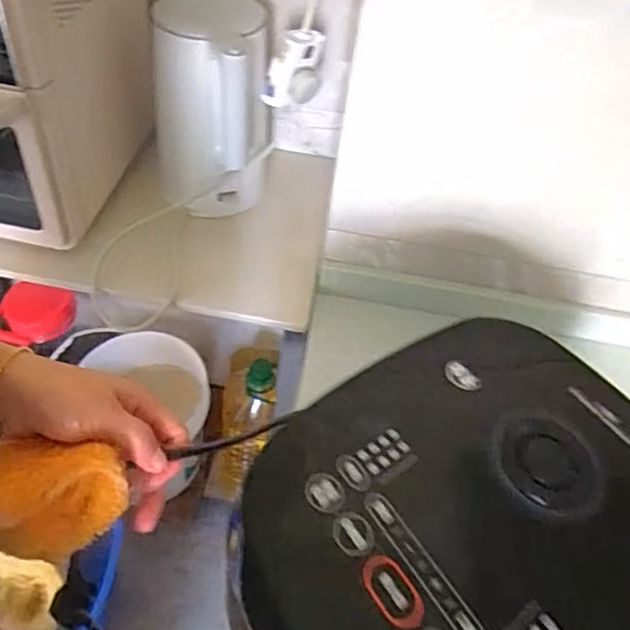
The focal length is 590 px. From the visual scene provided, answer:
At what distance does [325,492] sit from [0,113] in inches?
18.71

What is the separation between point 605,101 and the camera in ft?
1.657

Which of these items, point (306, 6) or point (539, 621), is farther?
point (306, 6)

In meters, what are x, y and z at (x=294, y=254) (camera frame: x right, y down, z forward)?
(-0.027, -0.081, 0.756)

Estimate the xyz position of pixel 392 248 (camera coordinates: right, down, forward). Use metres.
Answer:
(0.090, -0.081, 0.690)

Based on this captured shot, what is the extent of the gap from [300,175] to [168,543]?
80.4cm

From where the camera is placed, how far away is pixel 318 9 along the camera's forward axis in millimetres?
759

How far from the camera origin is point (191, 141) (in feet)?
2.385

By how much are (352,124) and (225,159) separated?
0.206m

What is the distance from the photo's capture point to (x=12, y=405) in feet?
1.175

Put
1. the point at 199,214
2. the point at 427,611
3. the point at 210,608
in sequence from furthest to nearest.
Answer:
the point at 210,608 → the point at 199,214 → the point at 427,611

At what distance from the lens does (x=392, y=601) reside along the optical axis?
0.338m

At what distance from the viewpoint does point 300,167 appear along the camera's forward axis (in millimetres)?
901

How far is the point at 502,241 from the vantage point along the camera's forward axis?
0.652 meters

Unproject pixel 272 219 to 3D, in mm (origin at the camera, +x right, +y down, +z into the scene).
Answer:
(-61, -139, 825)

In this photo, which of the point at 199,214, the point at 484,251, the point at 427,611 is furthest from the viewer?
the point at 199,214

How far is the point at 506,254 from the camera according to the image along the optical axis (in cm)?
66.5

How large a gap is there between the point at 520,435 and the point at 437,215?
30.3 cm

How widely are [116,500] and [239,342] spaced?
0.886 m

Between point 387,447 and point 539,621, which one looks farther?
point 387,447

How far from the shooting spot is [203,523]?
1.267m

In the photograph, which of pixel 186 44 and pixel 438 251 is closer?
pixel 186 44
